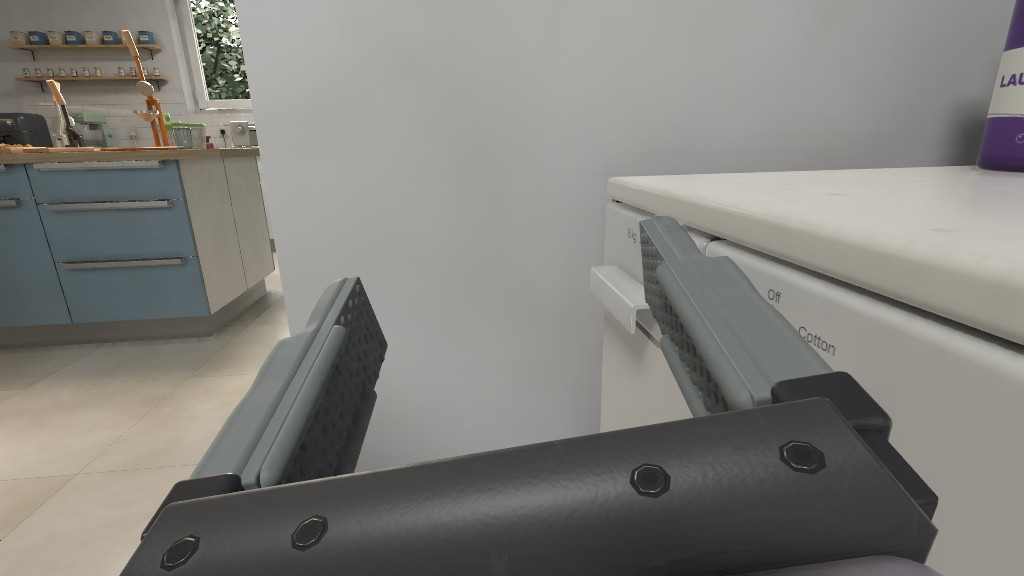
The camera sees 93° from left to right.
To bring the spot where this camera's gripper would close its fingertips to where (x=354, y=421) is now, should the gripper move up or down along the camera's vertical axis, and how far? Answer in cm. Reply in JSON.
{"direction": "down", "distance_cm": 3.5}

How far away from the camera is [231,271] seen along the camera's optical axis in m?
2.542

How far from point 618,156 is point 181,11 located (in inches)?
208.43

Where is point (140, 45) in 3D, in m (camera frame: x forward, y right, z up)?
(4.094, -3.137, 2.048)

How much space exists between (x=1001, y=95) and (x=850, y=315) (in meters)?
0.440

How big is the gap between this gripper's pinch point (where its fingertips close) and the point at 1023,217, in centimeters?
23.6

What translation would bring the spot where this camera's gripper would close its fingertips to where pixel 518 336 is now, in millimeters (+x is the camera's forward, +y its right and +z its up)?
(470, 11, -63)

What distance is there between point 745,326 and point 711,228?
225 millimetres

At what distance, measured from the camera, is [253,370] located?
6.636 feet

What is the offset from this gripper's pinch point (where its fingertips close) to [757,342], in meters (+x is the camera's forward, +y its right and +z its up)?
(-0.066, 0.047, -0.010)

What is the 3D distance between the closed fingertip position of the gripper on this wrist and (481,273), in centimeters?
44.3

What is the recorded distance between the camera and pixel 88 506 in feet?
4.161

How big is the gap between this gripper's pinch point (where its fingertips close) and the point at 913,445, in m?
0.151

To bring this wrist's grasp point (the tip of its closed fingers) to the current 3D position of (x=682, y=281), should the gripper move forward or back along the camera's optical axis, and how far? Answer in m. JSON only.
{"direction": "back", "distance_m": 0.043}

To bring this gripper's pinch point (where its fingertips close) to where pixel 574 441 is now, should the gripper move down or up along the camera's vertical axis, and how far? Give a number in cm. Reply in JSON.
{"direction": "down", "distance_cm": 2.1}

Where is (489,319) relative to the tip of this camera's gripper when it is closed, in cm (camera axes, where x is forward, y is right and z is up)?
(45.9, -2.6, -4.0)

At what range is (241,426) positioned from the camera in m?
0.097

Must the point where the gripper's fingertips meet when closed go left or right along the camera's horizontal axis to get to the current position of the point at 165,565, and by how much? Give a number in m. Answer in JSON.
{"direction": "left", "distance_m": 0.042}

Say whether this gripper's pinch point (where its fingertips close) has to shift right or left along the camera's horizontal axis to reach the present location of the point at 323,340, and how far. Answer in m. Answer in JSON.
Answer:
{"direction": "left", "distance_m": 0.045}

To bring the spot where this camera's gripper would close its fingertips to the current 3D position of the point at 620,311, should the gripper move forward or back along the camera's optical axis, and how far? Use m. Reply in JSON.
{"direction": "forward", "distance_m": 0.241}
